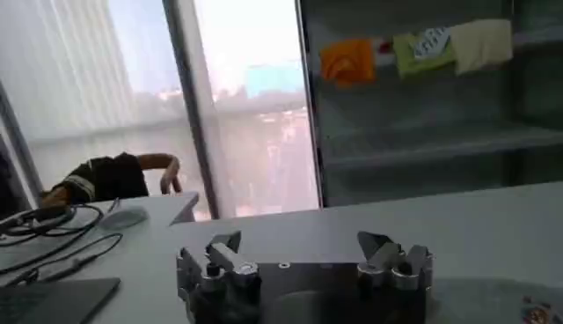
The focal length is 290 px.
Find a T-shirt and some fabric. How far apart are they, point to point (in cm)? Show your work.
T-shirt: pixel (106, 179), depth ≈ 155.8 cm
Fabric: pixel (481, 37), depth ≈ 98.1 cm
Offset across the image ≈ 170.6 cm
Depth offset = 155.8 - 98.1 = 57.7 cm
Total distance = sqrt(offset across the image^2 + depth offset^2) = sqrt(170.6^2 + 57.7^2) = 180.1 cm
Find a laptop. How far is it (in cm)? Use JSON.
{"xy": [65, 302], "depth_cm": 40.9}
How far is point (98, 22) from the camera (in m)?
1.686
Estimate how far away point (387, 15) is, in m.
1.342
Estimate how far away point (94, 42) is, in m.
1.720
